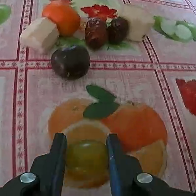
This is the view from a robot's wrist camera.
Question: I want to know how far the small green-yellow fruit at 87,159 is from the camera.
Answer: Roughly 11.3 centimeters.

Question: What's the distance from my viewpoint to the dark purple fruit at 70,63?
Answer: Roughly 14.6 centimeters.

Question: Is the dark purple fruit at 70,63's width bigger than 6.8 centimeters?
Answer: Nope.

